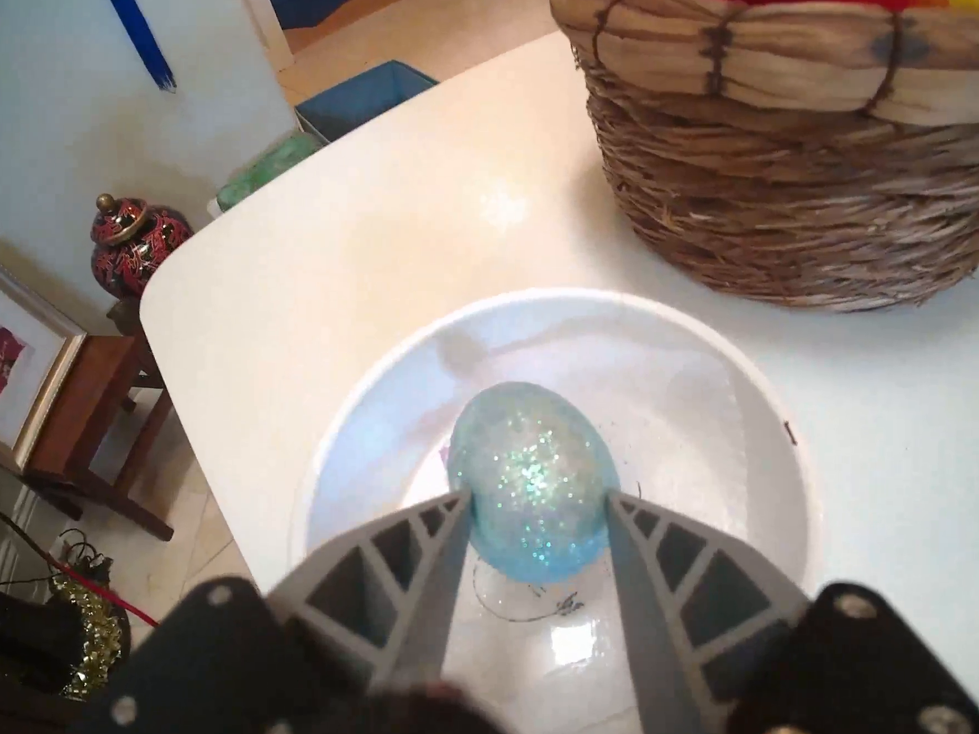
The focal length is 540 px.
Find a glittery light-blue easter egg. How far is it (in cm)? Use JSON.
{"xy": [534, 487], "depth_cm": 12.2}
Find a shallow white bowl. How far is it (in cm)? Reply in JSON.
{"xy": [737, 416], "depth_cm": 15.5}
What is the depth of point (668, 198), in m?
0.204
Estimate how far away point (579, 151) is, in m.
0.311
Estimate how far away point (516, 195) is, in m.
0.293
